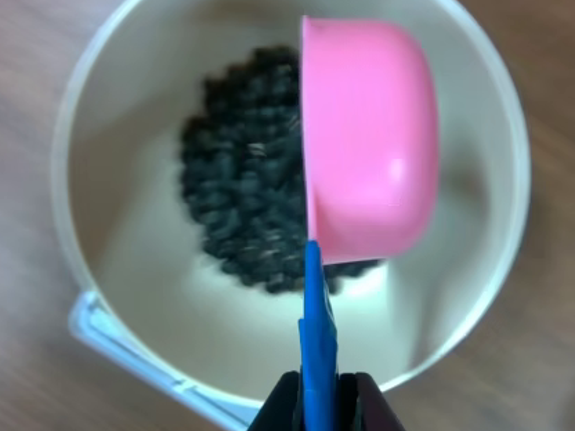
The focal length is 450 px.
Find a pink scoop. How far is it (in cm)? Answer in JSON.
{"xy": [365, 80], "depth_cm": 12.9}
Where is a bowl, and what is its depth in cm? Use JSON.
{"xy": [212, 328], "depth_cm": 19.4}
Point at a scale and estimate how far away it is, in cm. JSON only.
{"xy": [94, 326], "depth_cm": 25.8}
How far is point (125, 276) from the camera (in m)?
0.178
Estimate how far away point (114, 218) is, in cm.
18.2
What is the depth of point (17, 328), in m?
0.278
